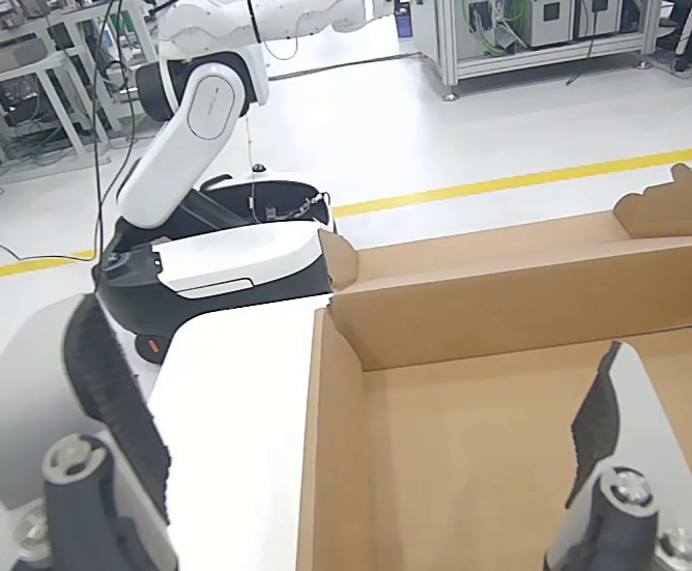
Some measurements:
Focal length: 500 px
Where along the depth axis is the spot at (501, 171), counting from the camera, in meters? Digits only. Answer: 2.09
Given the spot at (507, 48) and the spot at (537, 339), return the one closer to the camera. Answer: spot at (537, 339)
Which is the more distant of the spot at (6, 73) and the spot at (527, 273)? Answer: spot at (6, 73)
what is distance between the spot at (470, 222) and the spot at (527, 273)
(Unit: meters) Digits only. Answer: 1.54
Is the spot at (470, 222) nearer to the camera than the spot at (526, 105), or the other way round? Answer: spot at (470, 222)
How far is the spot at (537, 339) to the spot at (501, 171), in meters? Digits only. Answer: 1.87
